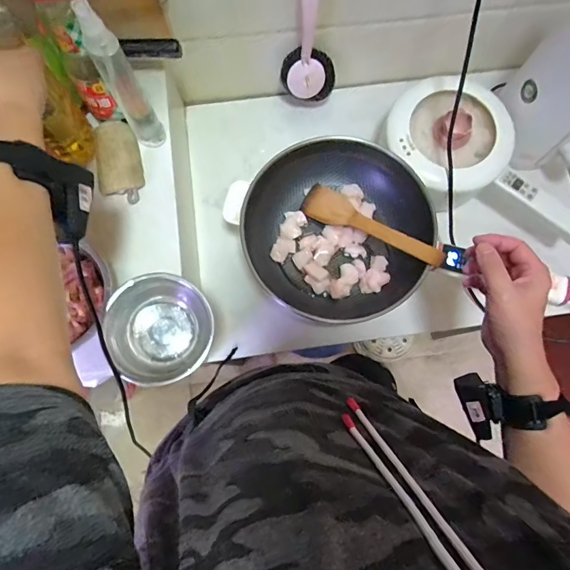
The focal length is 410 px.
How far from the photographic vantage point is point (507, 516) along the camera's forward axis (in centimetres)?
24.9

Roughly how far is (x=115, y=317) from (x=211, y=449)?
0.237m

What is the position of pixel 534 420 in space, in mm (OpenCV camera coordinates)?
(254, 138, 413)

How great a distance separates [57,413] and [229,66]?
2.170ft

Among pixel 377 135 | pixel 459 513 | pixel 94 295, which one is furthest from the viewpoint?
pixel 377 135

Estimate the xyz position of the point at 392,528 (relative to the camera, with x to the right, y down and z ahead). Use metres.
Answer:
(0.059, 0.134, 0.223)

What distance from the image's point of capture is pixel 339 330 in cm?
64.6

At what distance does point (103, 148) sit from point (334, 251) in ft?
1.179

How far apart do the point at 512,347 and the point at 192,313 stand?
14.45 inches

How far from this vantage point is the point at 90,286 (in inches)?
19.92

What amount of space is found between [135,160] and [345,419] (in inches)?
17.15

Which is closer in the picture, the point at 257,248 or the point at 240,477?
the point at 240,477

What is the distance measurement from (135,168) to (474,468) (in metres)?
0.520

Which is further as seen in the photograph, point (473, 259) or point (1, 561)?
point (473, 259)

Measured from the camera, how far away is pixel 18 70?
34.7cm

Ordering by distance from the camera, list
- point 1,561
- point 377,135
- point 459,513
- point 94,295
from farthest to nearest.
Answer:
point 377,135, point 94,295, point 459,513, point 1,561

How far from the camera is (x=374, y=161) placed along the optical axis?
24.33 inches

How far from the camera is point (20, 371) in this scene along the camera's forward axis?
237mm

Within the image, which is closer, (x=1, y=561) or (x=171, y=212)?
(x=1, y=561)

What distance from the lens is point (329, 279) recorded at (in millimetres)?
628

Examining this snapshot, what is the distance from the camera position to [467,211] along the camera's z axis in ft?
2.340

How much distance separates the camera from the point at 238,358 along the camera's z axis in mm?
677

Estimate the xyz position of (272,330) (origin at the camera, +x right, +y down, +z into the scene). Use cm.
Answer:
(-2.1, 7.6, 67.1)
